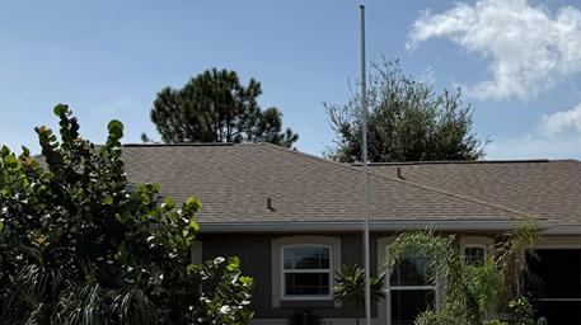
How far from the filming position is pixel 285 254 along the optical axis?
1471cm

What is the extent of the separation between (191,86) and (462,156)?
13026mm

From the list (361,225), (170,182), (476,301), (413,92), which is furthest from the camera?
(413,92)

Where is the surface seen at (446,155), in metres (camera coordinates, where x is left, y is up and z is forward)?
(-6.20, 0.27, 33.36)

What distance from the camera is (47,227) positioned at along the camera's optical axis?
10536 millimetres

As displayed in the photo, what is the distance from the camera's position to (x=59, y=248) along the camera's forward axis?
34.2 feet

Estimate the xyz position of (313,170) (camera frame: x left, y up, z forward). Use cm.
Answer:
(-48, -18, 1739)

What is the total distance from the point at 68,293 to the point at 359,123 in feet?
85.5

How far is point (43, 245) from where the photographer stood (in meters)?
10.4

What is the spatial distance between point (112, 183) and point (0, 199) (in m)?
1.35

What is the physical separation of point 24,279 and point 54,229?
0.70 metres

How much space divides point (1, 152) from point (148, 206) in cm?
189

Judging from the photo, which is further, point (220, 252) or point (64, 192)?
point (220, 252)

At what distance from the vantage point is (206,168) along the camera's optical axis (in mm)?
17920

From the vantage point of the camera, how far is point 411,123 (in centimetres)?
3348

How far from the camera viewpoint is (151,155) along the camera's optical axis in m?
19.1

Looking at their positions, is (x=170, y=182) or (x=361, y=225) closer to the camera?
(x=361, y=225)

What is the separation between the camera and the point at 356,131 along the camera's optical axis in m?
34.7

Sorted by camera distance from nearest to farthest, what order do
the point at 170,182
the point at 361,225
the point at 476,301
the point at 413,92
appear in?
the point at 476,301 < the point at 361,225 < the point at 170,182 < the point at 413,92

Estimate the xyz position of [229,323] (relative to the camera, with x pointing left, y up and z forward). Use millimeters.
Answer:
(812, -2141, 11122)

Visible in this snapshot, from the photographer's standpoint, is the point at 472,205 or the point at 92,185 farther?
the point at 472,205

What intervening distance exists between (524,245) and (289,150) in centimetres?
883

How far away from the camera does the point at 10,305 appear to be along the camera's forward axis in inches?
392
